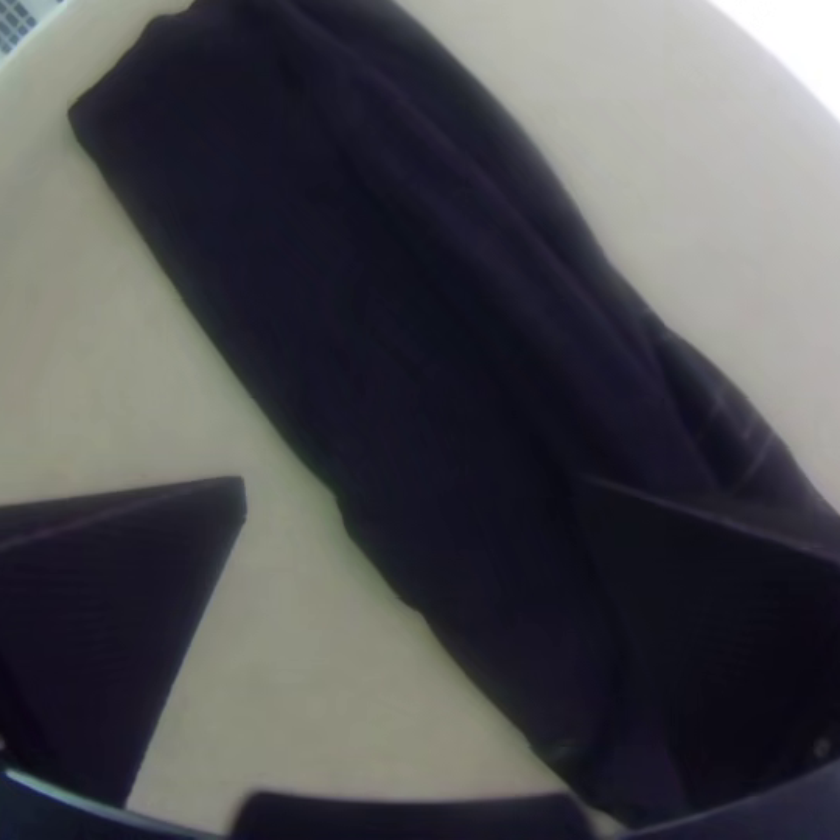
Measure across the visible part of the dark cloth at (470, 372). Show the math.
Physical size ≈ 16.1 cm
Endpoints: (332, 489), (606, 259)
Size in the image = √((606 - 332)² + (489 - 259)²) = 358 px
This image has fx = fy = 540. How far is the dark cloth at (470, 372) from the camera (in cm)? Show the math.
Distance = focal length × physical size / size in the image = 540 × 16.1 / 358 = 24.3 cm
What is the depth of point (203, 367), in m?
0.27
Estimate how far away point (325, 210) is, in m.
0.26
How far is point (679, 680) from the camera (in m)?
0.07
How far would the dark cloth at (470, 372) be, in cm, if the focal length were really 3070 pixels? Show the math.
Distance = focal length × physical size / size in the image = 3070 × 16.1 / 358 = 138.1 cm
